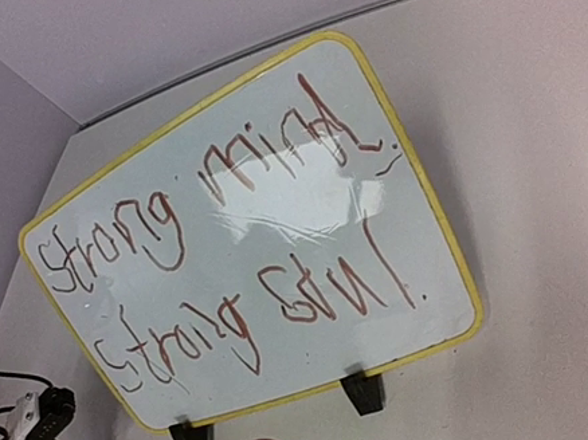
- Is the point at (231, 302) or is the point at (341, 19) the farther one from the camera?
- The point at (341, 19).
- Estimate the camera's range to the point at (563, 361). Give it in inches.
- 10.1 inches.
- Let me know the depth of the point at (42, 277). Give it in inches.
- 12.9 inches.
